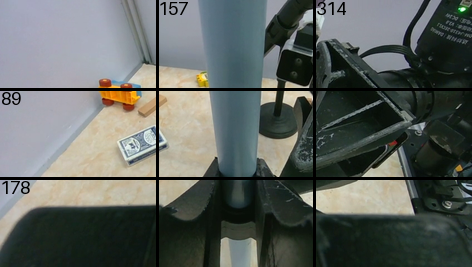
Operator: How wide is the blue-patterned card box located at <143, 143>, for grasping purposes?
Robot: Something like 9.0 centimetres.
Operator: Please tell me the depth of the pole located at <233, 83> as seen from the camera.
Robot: Roughly 7.7 centimetres.
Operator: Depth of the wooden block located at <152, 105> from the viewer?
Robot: Maybe 60.4 centimetres.
